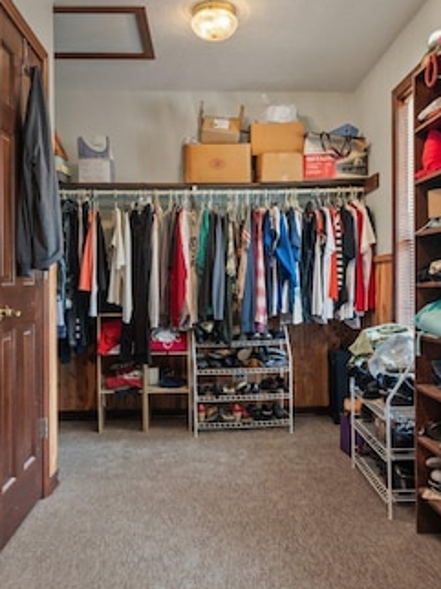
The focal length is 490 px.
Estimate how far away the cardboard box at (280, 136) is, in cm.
367.8
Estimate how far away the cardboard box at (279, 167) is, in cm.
361.5
